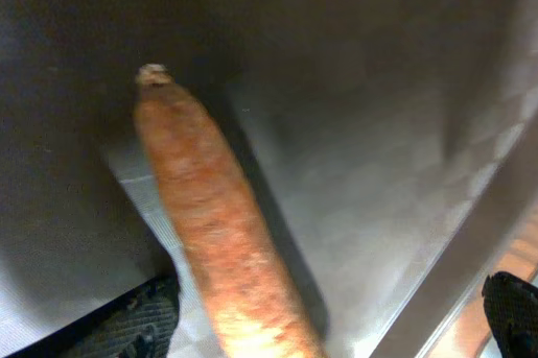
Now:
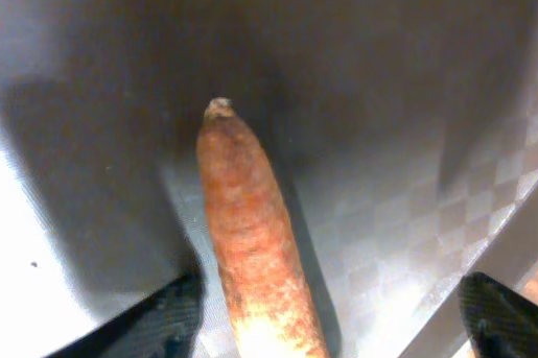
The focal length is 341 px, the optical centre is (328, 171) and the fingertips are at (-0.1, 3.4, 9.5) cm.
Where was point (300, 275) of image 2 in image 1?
[269, 248]
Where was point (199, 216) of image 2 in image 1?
[154, 197]
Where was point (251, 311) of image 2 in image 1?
[217, 288]
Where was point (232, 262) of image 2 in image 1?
[190, 239]
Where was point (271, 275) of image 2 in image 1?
[234, 249]
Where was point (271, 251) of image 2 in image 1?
[230, 224]
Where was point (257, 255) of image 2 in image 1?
[215, 229]
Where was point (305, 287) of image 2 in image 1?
[277, 260]
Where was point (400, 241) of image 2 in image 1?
[387, 209]
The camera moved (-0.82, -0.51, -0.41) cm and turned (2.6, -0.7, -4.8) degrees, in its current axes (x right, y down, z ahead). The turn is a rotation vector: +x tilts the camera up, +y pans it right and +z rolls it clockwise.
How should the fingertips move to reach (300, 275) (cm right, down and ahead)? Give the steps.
Match in image 1: (269, 248)
Lens distortion: small
With the camera's turn undone = (269, 248) rotated by (-2.6, 0.7, 4.8) degrees = (266, 259)
Shift in x = 266 - 300 = -34 px
Pixels from centre = 266 - 328 = -62 px
Depth = (focal length × move right - pixels from centre × move ahead) / shift = (341 × (-0.82) - (-62) × (-0.41)) / (-34) = (-279.62 - 25.42) / (-34) = -305.04 / (-34) = 9.0 cm
Right of the camera = (x - centre x) × depth / focal length = (300 - 328) × 9.0 / 341 = -0.7 cm
Down from the camera = (y - centre y) × depth / focal length = (275 - 171) × 9.0 / 341 = 2.7 cm
From the fingertips = (right, down, depth) - fingertips = (-0.7, 2.7, 9.0) - (-0.1, 3.4, 9.5) = (-0.6, -0.7, -0.5) cm
Between the fingers? yes
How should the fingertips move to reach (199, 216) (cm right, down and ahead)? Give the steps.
Match in image 1: (154, 197)
Lens distortion: small
With the camera's turn undone = (154, 197) rotated by (-2.6, 0.7, 4.8) degrees = (156, 198)
Shift in x = 156 - 199 = -43 px
Pixels from centre = 156 - 328 = -172 px
Depth = (focal length × move right - pixels from centre × move ahead) / shift = (341 × (-0.82) - (-172) × (-0.41)) / (-43) = (-279.62 - 70.52) / (-43) = -350.14 / (-43) = 8.1 cm
Right of the camera = (x - centre x) × depth / focal length = (199 - 328) × 8.1 / 341 = -3.1 cm
Down from the camera = (y - centre y) × depth / focal length = (216 - 171) × 8.1 / 341 = 1.1 cm
From the fingertips = (right, down, depth) - fingertips = (-3.1, 1.1, 8.1) - (-0.1, 3.4, 9.5) = (-3.0, -2.3, -1.4) cm
Between the fingers? no
